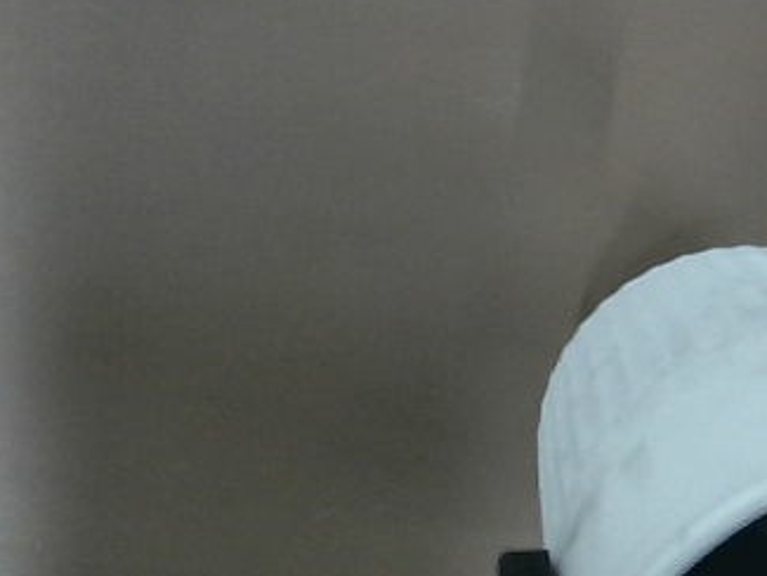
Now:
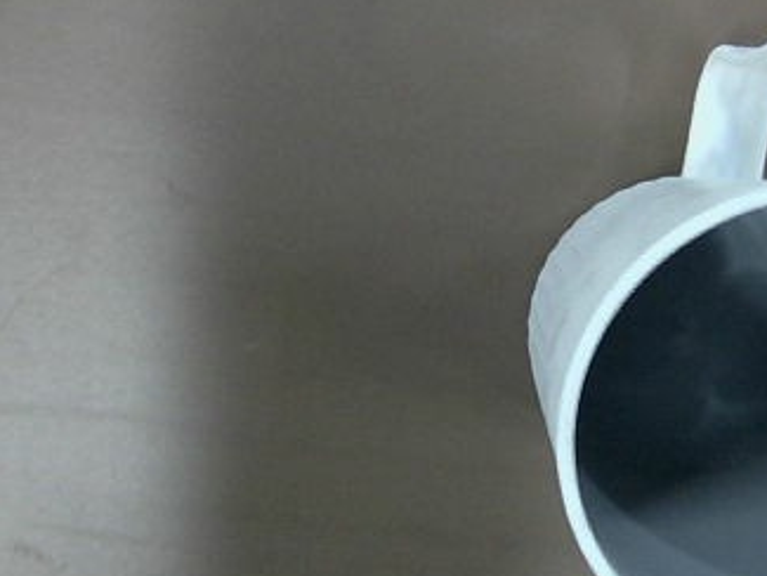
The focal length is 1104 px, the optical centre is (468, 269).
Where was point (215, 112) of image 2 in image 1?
[142, 192]
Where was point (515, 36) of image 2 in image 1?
[494, 107]
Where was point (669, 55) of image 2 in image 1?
[671, 130]
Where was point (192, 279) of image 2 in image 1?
[113, 388]
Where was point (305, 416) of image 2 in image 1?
[246, 548]
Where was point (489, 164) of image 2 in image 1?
[464, 254]
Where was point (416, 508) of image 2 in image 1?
out of view
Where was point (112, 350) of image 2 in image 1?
[16, 471]
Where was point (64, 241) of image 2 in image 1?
out of view
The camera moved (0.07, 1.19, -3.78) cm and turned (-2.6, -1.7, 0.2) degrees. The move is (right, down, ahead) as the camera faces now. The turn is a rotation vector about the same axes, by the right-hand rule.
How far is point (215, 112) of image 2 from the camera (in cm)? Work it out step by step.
Same point in image 1: (142, 192)
Lens distortion: small
Corrected for the turn = (142, 192) rotated by (2.6, 1.7, -0.2) degrees = (176, 143)
Shift in x = 176 − 215 = -39 px
Pixels from centre = 176 − 468 = -292 px
Depth = (focal length × move right − pixels from centre × move ahead) / shift = (1104 × 0.07 − (-292) × (-3.78)) / (-39) = (77.28 − 1103.76) / (-39) = -1026.48 / (-39) = 26.3 cm
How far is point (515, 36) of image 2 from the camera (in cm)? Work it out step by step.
Same point in image 1: (494, 107)
Lens distortion: small
Corrected for the turn = (494, 107) rotated by (2.6, 1.7, -0.2) degrees = (526, 55)
Shift in y = 55 − 36 = 19 px
Pixels from centre = 55 − 269 = -214 px
Depth = (focal length × move down − pixels from centre × move ahead) / shift = (1104 × 1.19 − (-214) × (-3.78)) / 19 = (1313.76 − 808.92) / 19 = 504.84 / 19 = 26.6 cm
